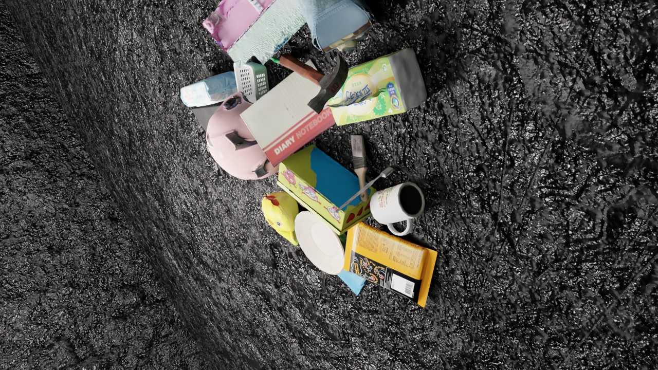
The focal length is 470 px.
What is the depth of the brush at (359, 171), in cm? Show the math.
Edges: (356, 134), (364, 201)
Physical size across the view ≈ 14.7 cm
Size in the image = √((364 − 356)² + (201 − 134)²) = 67 px
Depth = focal length × physical size / size in the image = 470 × 14.7 / 67 = 103.1 cm
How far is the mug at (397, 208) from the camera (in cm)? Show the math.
Edges: (370, 208), (424, 208)
Physical size across the view ≈ 11.3 cm
Size in the image = 424 − 370 = 54 px
Depth = focal length × physical size / size in the image = 470 × 11.3 / 54 = 98.4 cm
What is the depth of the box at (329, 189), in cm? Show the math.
Edges: (288, 157), (365, 218)
Physical size across the view ≈ 23.2 cm
Size in the image = √((365 − 288)² + (218 − 157)²) = 98 px
Depth = focal length × physical size / size in the image = 470 × 23.2 / 98 = 111.3 cm
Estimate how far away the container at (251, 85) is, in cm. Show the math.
Edges: (252, 62), (252, 103)
Physical size across the view ≈ 10.5 cm
Size in the image = 103 − 62 = 41 px
Depth = focal length × physical size / size in the image = 470 × 10.5 / 41 = 120.4 cm
